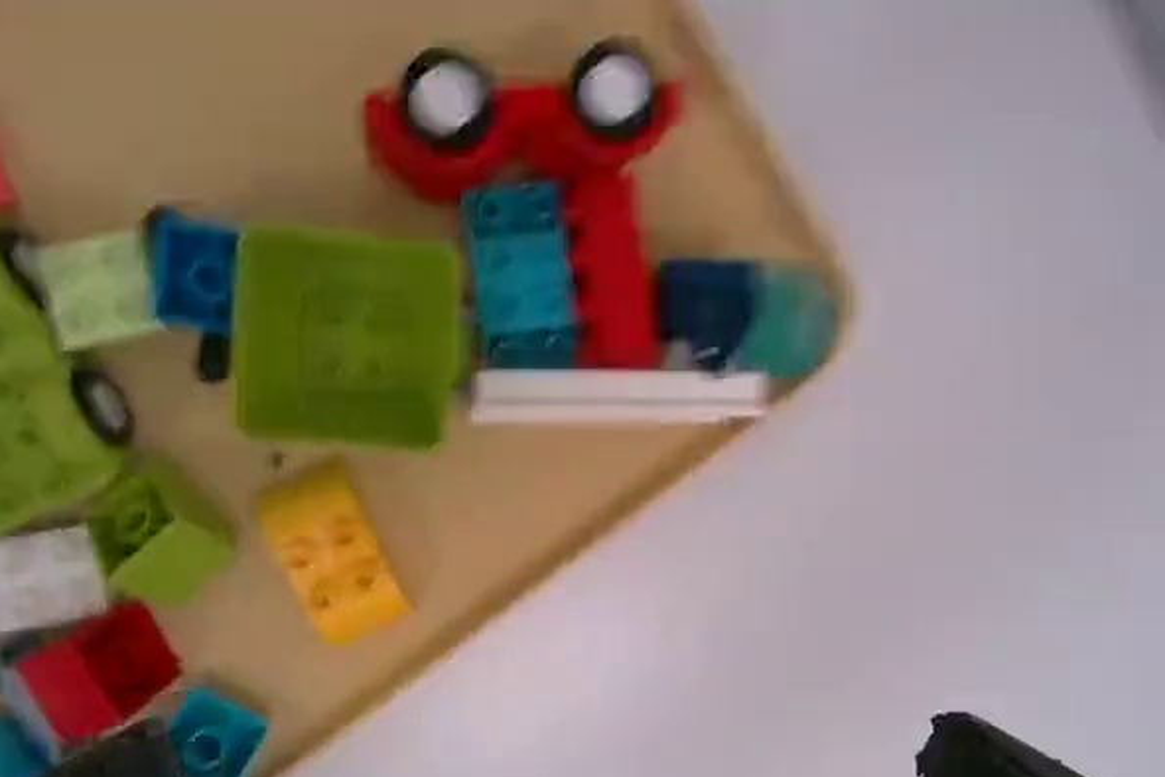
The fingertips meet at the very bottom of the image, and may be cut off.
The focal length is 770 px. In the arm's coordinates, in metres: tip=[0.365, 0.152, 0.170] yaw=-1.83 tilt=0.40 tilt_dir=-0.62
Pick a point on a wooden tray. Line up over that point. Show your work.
Wooden tray: at (495, 515)
Where the gripper would land: (474, 527)
Gap right in the image ≈ 0.008 m
Gap up in the image ≈ 0.004 m
Image right, in the arm's axes = (cos(yaw), sin(yaw)) = (cos(-1.83), sin(-1.83)) = (-0.256, -0.967)
Image up, in the arm's axes = (-sin(yaw), cos(yaw)) = (0.967, -0.256)
Move = gap right × image right + gap up × image up = 0.008 × (-0.256, -0.967) + 0.004 × (0.967, -0.256) = (0.002, -0.009) m
New position = tip + move = (0.365, 0.152) + (0.002, -0.009) = (0.367, 0.143) m
Length of the move = √(0.002² + (-0.009)²) = 0.009 m
Lined up to begin with (within 0.02 m)? 0.009 < 0.02, so yes
